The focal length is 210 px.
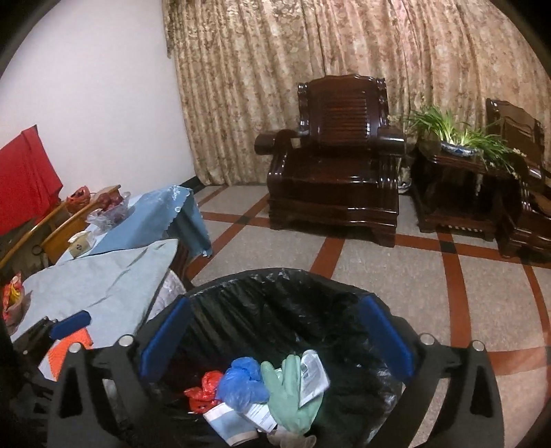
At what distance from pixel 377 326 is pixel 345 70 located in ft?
6.037

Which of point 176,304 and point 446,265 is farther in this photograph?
point 446,265

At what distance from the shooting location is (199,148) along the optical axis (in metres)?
2.378

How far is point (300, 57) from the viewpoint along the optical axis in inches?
51.75

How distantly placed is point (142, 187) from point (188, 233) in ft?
4.251

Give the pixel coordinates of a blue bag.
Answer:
(243, 381)

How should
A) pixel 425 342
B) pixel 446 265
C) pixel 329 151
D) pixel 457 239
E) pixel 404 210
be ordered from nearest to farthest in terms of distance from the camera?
pixel 425 342
pixel 446 265
pixel 457 239
pixel 404 210
pixel 329 151

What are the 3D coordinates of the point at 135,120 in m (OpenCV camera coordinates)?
(-1.487, -1.215, 1.628)

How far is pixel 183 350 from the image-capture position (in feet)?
0.919

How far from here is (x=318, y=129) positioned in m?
1.483

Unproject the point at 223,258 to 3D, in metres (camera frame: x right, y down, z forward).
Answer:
(-0.317, 0.142, 1.262)

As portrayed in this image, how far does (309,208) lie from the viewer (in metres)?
1.210

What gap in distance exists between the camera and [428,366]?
49 millimetres

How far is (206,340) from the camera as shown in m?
0.300

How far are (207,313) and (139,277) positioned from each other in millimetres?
221

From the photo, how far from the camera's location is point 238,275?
1.084ft

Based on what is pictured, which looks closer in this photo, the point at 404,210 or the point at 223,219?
the point at 404,210

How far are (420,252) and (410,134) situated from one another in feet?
3.013
